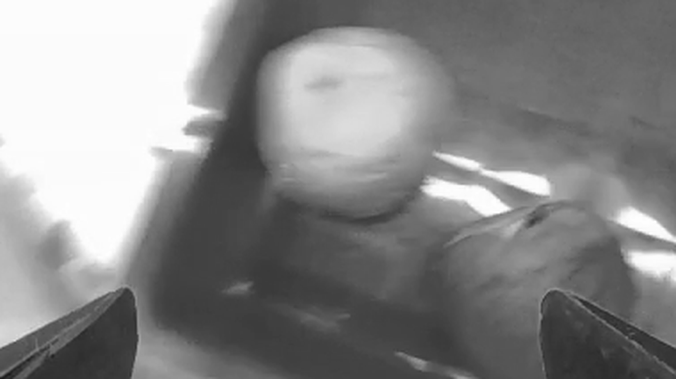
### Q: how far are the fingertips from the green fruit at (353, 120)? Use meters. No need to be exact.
0.09 m.

